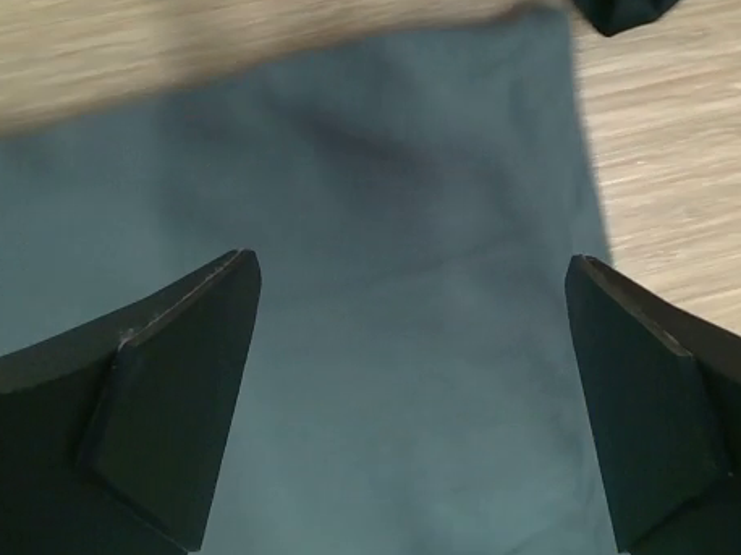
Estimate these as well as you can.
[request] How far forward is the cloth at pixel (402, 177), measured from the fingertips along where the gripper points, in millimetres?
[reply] It's 72 millimetres.
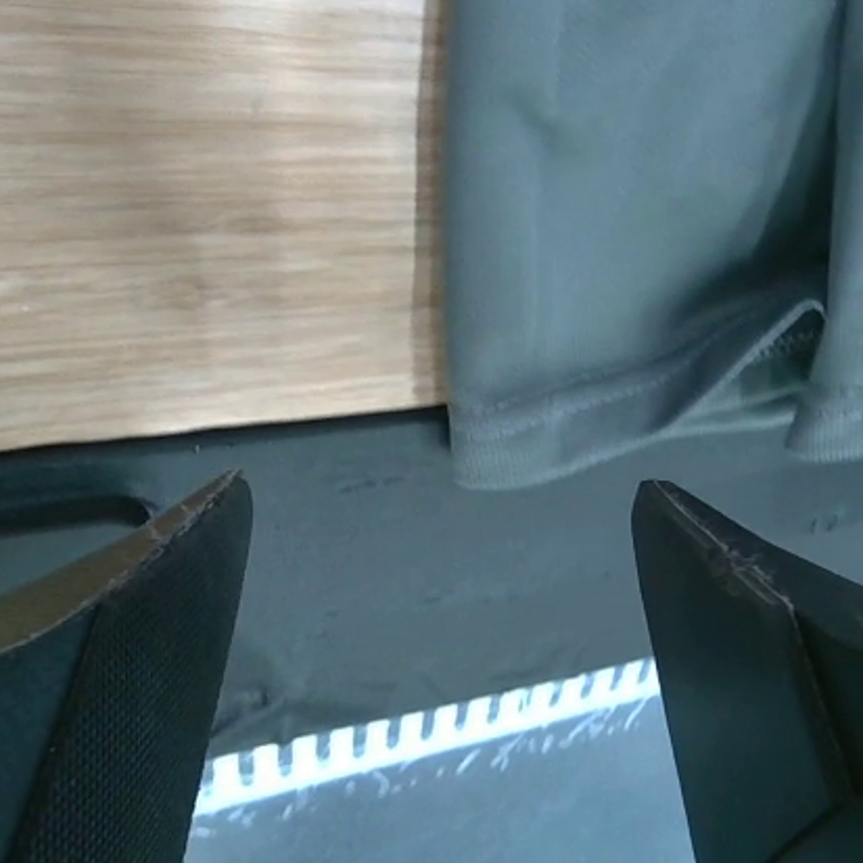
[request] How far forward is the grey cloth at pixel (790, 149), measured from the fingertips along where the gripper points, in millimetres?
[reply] It's 81 millimetres.
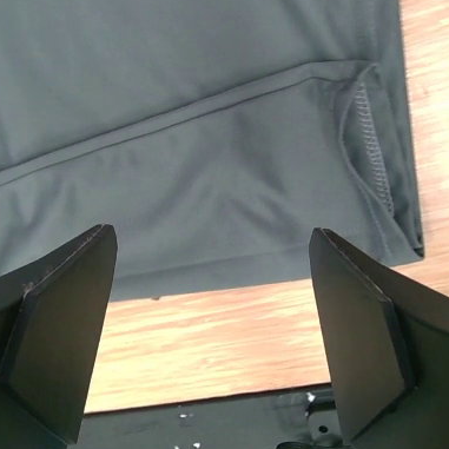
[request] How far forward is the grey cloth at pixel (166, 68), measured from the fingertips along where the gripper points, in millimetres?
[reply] It's 151 millimetres.
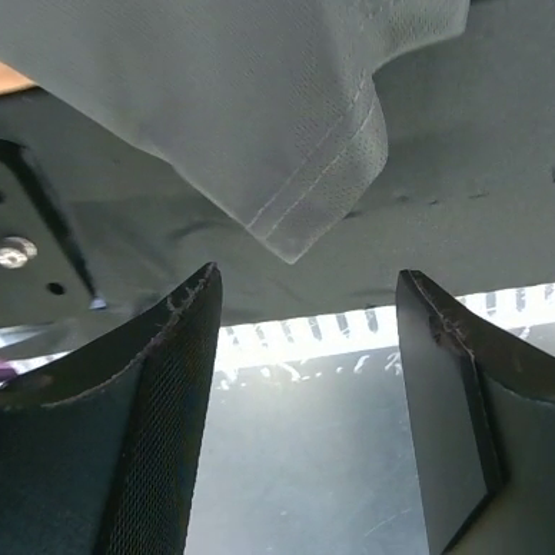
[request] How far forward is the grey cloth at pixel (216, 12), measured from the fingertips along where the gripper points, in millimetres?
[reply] It's 57 millimetres.
